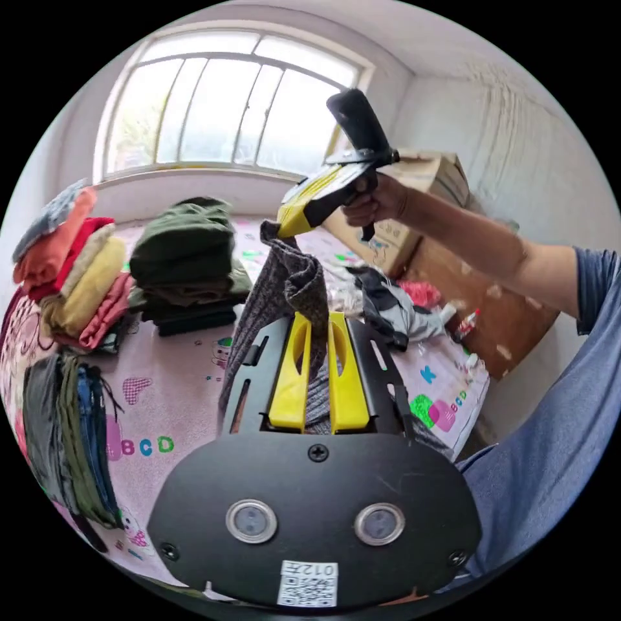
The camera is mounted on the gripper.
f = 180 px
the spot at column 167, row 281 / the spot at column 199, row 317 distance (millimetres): 193
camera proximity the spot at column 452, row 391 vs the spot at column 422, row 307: spot at column 452, row 391
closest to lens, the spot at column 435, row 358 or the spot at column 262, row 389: spot at column 262, row 389
